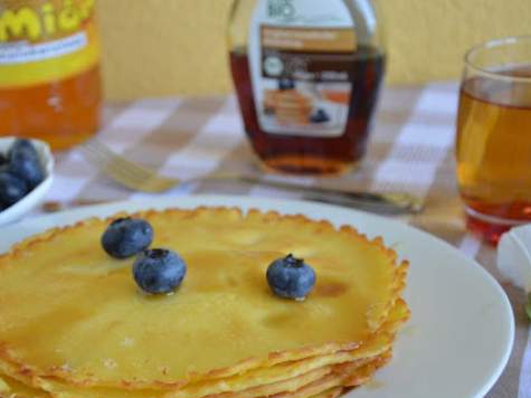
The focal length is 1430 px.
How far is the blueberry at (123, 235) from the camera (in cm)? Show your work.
Opposite edges: (100, 237), (153, 237)
Actual size ≈ 2.1 cm
Size in pixels = 153 − 100 = 53 px
Depth = focal length × actual size / size in pixels = 1430 × 2.1 / 53 = 56.7 cm
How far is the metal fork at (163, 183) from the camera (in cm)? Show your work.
Opposite edges: (80, 153), (418, 211)
Actual size ≈ 17.5 cm
Size in pixels = √((418 − 80)² + (211 − 153)²) = 343 px
Depth = focal length × actual size / size in pixels = 1430 × 17.5 / 343 = 73.0 cm
